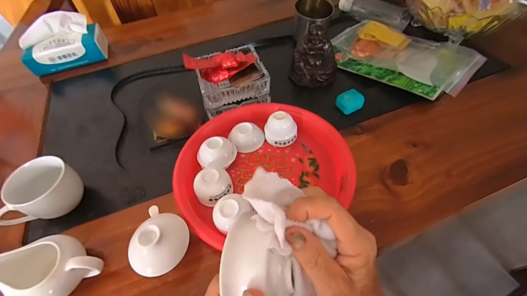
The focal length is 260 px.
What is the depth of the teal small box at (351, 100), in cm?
48.1
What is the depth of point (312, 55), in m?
0.485
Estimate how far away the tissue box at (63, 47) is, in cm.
59.0
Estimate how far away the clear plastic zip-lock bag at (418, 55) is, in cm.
54.0
